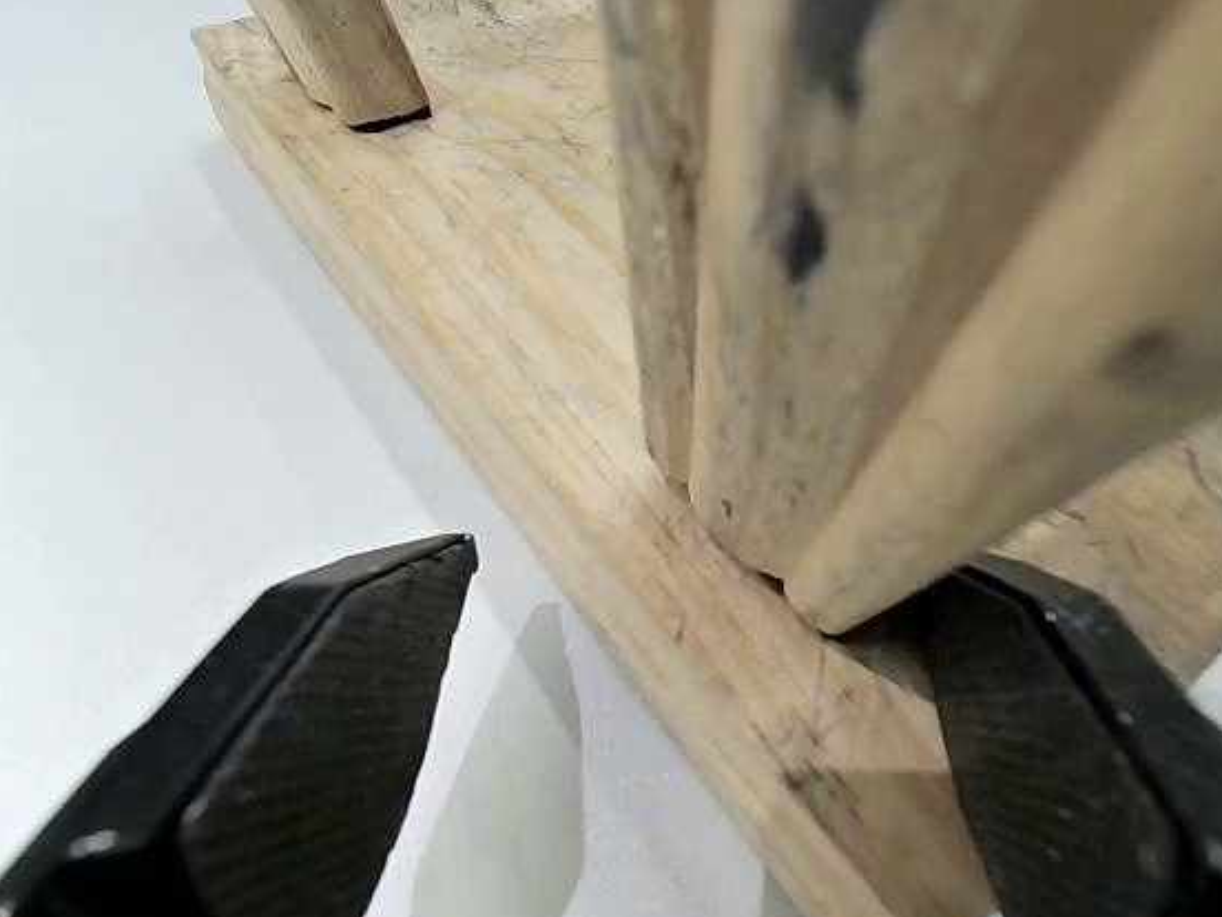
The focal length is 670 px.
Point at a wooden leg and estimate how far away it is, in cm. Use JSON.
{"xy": [322, 7], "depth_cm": 14.3}
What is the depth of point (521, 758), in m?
0.11
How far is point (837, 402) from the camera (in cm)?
5.8
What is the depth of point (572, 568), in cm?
11.2
